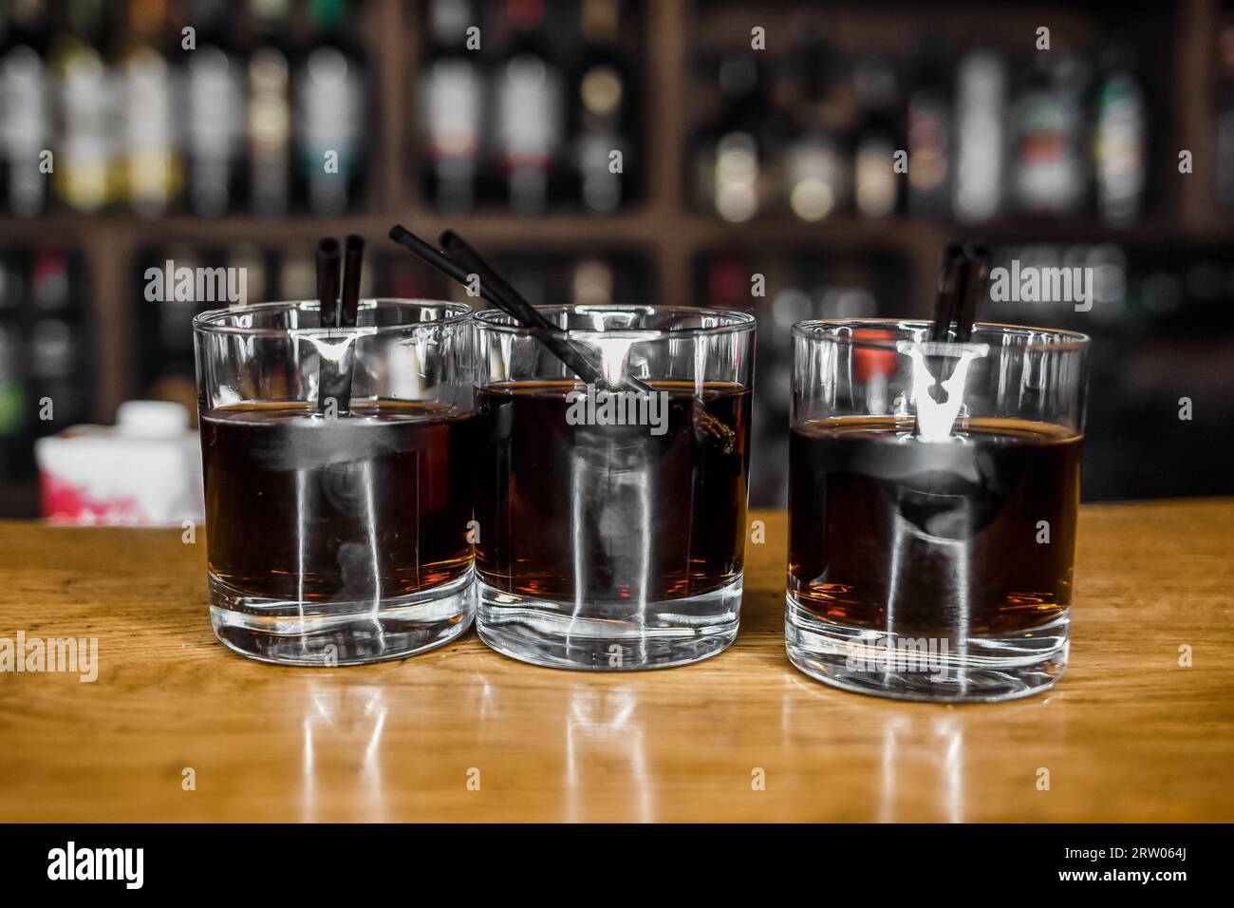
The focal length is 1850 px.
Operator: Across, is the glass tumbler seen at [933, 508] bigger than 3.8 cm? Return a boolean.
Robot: true
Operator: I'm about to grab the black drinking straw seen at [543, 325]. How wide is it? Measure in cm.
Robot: It measures about 0.5 cm.
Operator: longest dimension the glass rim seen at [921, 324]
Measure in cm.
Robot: About 7.9 cm.
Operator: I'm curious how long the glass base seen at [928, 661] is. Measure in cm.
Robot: Around 7.3 cm long.
